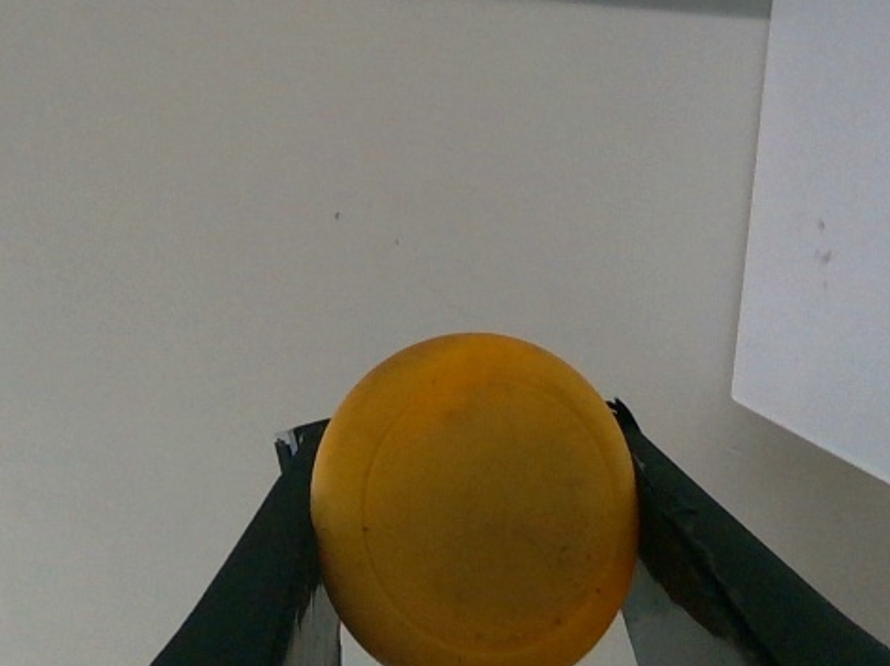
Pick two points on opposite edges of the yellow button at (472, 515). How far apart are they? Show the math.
True size: about 3.6 cm
Edges: (320, 544), (632, 485)
Apparent size = sqrt((632 - 320)^2 + (544 - 485)^2) = 318 px
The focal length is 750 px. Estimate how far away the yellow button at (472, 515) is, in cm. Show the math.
Depth = focal length * true size / apparent size = 750 * 3.6 / 318 = 8.5 cm
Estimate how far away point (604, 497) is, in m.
0.081
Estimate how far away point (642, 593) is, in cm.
8.5
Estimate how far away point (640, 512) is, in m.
0.084
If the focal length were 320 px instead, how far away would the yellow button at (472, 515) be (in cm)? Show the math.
Depth = focal length * true size / apparent size = 320 * 3.6 / 318 = 3.6 cm
